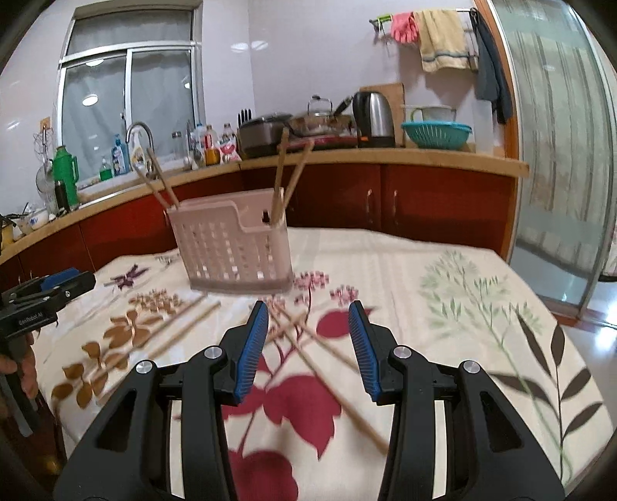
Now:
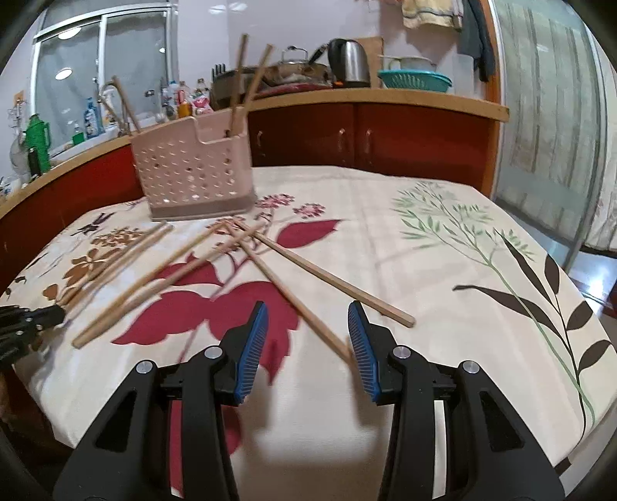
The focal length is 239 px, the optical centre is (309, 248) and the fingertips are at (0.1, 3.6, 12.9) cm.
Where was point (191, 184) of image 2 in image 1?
[232, 264]
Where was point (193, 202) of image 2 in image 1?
[233, 281]
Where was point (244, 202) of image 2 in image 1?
[283, 283]
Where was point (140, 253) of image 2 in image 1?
[187, 330]
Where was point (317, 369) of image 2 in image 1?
[355, 449]
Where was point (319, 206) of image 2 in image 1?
[353, 290]
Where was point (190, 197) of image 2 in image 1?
[231, 276]
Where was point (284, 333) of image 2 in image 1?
[329, 421]
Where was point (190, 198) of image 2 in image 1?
[231, 276]
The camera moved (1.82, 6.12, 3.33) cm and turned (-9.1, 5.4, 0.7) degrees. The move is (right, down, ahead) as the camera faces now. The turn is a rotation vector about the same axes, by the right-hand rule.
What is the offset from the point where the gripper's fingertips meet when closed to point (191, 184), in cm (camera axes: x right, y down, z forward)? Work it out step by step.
Match in image 1: (232, 264)
Lens distortion: too large to triangulate
Depth ~ 29.1 cm
Right of the camera ~ -16.2 cm
Down from the camera ~ -8.8 cm
Offset = (right, down, depth) - fingertips = (-16.2, -8.8, 29.1) - (0.1, 3.6, 12.9) = (-16.3, -12.4, 16.2) cm
If I closed now, would that point be between the fingertips? no
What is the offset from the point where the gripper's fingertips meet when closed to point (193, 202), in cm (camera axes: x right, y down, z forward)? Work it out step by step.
Match in image 1: (233, 281)
Lens distortion: too large to triangulate
Depth ~ 30.7 cm
Right of the camera ~ -16.6 cm
Down from the camera ~ -6.5 cm
Offset = (right, down, depth) - fingertips = (-16.6, -6.5, 30.7) - (0.1, 3.6, 12.9) = (-16.7, -10.1, 17.8) cm
If I closed now, would that point be between the fingertips? no
